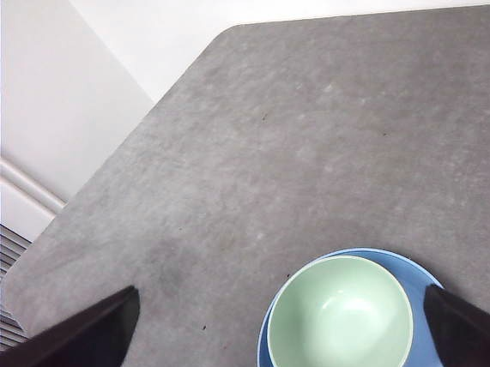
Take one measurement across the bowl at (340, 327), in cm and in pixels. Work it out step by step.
Physical size ≈ 13.4 cm
Opposite edges: (267, 330), (412, 330)
Apparent size = 412 − 267 = 145 px
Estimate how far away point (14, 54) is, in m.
1.126
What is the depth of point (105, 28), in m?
1.268
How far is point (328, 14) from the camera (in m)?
0.794
